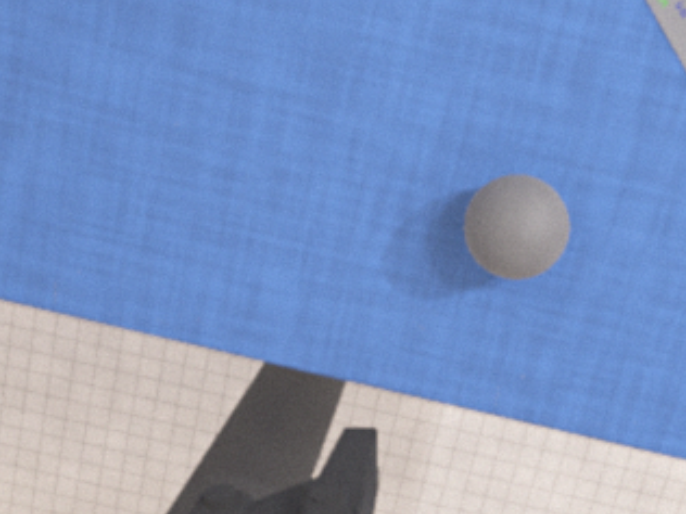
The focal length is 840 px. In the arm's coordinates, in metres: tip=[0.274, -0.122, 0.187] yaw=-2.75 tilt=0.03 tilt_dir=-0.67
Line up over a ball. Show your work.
Ball: at (517, 226)
Spot straight below the gripper: (528, 252)
Offset right in the picture ≈ -0.004 m
Offset up in the picture ≈ 0.009 m
Picture right, in the arm's axes = (cos(yaw), sin(yaw)) = (cos(-2.75), sin(-2.75)) = (-0.924, -0.382)
Picture up, in the arm's axes = (-sin(yaw), cos(yaw)) = (0.382, -0.924)
Move = offset right × picture right + offset up × picture up = -0.004 × (-0.924, -0.382) + 0.009 × (0.382, -0.924) = (0.007, -0.007) m
Target = tip + move = (0.274, -0.122) + (0.007, -0.007) = (0.281, -0.129) m
Length of the move = √(0.007² + (-0.007)²) = 0.010 m
Lined up to begin with (within 0.02 m)? 0.010 < 0.02, so yes
